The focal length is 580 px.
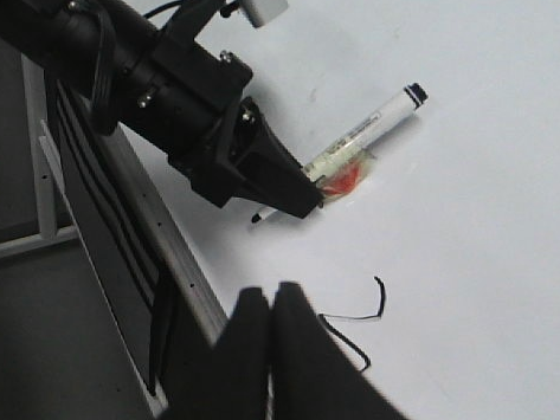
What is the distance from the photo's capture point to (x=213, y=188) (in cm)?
31.9

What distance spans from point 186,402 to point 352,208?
0.307 m

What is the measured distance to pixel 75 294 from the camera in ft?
4.676

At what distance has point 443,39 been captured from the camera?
0.381 metres

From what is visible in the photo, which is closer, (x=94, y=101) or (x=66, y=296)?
(x=94, y=101)

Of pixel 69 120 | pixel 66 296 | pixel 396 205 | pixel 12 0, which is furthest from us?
pixel 66 296

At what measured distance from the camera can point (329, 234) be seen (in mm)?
377

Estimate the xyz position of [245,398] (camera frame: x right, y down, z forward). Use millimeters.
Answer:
(-4, 24, 76)

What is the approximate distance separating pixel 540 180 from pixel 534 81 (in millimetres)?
63

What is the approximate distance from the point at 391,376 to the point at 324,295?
0.062 metres

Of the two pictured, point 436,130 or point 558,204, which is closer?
point 558,204

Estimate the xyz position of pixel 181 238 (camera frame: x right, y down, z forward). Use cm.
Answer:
(-7.4, 2.1, 43.6)

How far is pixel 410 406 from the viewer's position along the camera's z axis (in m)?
0.322

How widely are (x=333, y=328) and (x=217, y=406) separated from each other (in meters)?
0.289

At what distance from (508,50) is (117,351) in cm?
118.6

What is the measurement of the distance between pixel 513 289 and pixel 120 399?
1.129 m

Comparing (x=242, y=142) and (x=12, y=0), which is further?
(x=242, y=142)

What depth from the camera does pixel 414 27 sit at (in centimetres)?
39.4

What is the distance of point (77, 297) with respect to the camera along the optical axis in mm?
1421

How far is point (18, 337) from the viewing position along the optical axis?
1.345 metres

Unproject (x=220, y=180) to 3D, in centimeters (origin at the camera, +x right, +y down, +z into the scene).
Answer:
(-3.2, -1.6, 31.2)

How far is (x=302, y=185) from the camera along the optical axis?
0.358m

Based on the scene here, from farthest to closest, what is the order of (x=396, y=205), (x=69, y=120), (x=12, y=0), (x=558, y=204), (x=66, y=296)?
(x=66, y=296) > (x=69, y=120) > (x=396, y=205) > (x=558, y=204) > (x=12, y=0)
